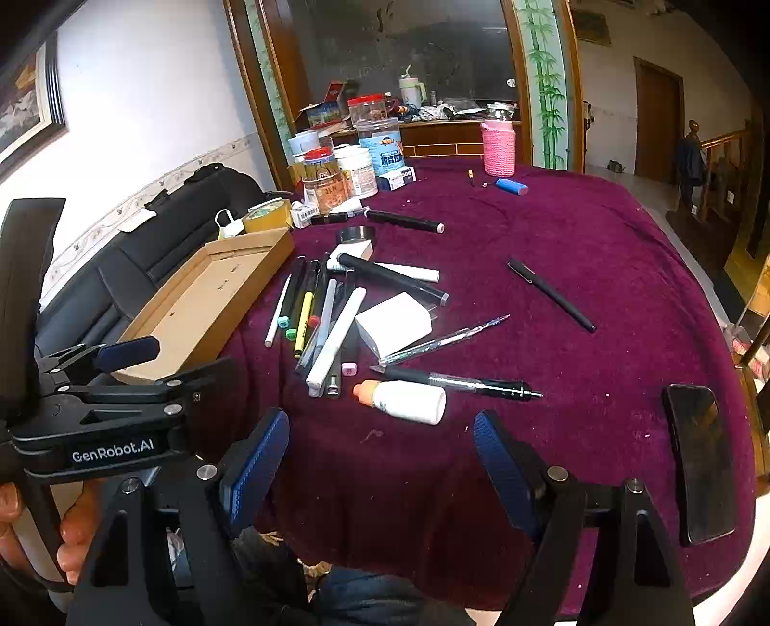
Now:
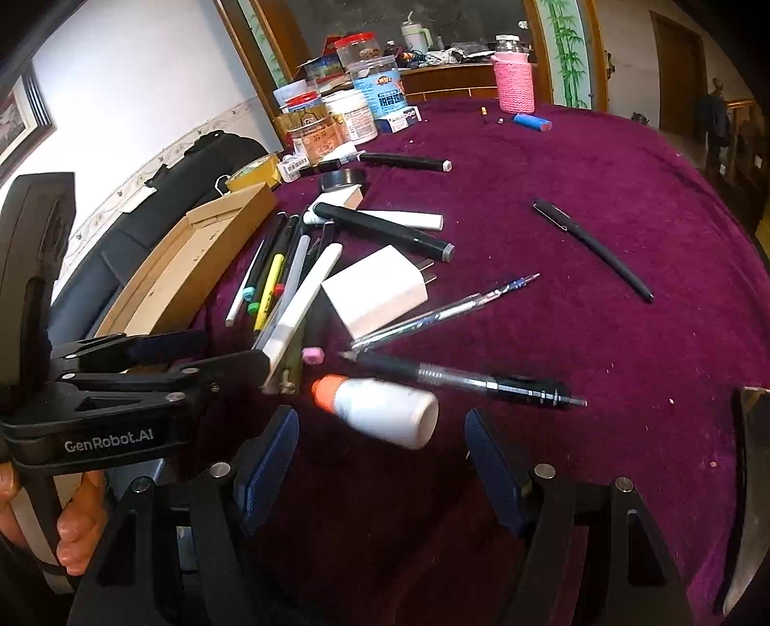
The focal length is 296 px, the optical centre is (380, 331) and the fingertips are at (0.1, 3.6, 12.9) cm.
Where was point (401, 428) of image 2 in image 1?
[424, 412]
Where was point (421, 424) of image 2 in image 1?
[437, 408]
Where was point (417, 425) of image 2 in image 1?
[435, 409]
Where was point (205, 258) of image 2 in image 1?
[241, 290]
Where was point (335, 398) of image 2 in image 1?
[374, 395]
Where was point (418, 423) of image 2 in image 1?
[435, 407]
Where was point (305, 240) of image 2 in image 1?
[333, 282]
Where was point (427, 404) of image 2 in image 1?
[440, 395]
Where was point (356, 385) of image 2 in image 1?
[390, 384]
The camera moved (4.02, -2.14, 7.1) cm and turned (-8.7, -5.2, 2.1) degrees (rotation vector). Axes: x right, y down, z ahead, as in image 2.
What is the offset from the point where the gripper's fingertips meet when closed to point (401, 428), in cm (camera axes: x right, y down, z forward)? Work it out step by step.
Match in image 1: (424, 412)
Lens distortion: small
With the camera's turn undone = (424, 412) rotated by (8.7, 5.2, -2.1) degrees = (452, 364)
Shift in y = 364 - 428 = -64 px
Pixels from centre = 364 - 331 = 33 px
Depth = (focal length * move down - pixels from centre * move ahead) / shift = (296 * (-2.14) - 33 * 7.1) / (-64) = (-633.44 - 234.3) / (-64) = -867.74 / (-64) = 13.6 cm
Right of the camera ≈ 1.0 cm
Down from the camera ≈ 4.6 cm
Offset = (right, down, depth) - fingertips = (1.0, 4.6, 13.6) - (0.1, 3.6, 12.9) = (0.9, 1.0, 0.7) cm
If I closed now, would that point be between the fingertips? maybe
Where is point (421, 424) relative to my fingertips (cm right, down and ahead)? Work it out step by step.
Match in image 1: (437, 408)
Lens distortion: small
With the camera's turn undone = (437, 408) rotated by (8.7, 5.2, -2.1) degrees = (466, 360)
Shift in y = 360 - 424 = -64 px
Pixels from centre = 360 - 331 = 29 px
Depth = (focal length * move down - pixels from centre * move ahead) / shift = (296 * (-2.14) - 29 * 7.1) / (-64) = (-633.44 - 205.9) / (-64) = -839.34 / (-64) = 13.1 cm
Right of the camera ≈ 1.9 cm
Down from the camera ≈ 4.3 cm
Offset = (right, down, depth) - fingertips = (1.9, 4.3, 13.1) - (0.1, 3.6, 12.9) = (1.8, 0.7, 0.2) cm
If I closed now, would that point be between the fingertips? yes
